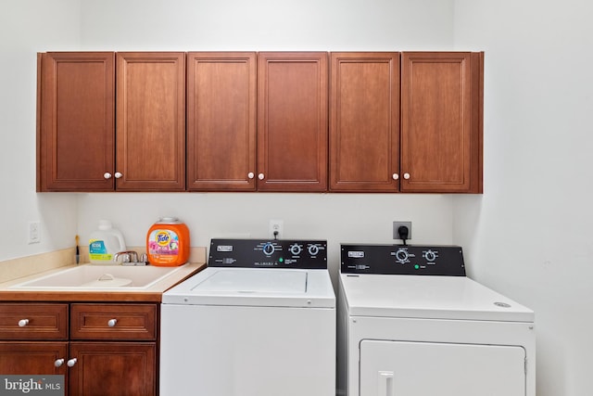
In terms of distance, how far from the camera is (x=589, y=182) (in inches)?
41.5

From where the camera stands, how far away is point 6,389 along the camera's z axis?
1.40 meters

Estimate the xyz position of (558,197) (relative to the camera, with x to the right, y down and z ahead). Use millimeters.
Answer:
(986, -3, 1182)

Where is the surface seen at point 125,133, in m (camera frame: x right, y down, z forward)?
(-0.95, -0.36, 1.74)

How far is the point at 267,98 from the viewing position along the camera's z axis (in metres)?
1.73

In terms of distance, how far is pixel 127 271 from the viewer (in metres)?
1.91

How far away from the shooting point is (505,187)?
1.50m

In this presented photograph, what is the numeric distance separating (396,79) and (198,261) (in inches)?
63.8

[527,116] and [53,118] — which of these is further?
[53,118]

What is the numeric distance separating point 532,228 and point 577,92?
0.54 meters

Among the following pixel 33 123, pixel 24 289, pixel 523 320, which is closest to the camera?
pixel 523 320

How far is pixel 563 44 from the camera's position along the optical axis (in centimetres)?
115

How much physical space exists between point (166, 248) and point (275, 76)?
120 cm

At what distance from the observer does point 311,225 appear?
204cm

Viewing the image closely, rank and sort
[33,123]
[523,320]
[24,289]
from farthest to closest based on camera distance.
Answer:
[33,123], [24,289], [523,320]

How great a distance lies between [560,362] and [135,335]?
171cm

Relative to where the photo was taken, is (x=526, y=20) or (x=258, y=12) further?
(x=258, y=12)

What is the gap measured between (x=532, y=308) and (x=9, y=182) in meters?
2.52

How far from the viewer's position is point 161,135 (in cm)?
174

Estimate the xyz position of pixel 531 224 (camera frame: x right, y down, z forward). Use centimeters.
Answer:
(99, 11, 132)

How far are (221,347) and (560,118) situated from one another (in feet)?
5.20

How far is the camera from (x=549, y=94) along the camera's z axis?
4.00 ft
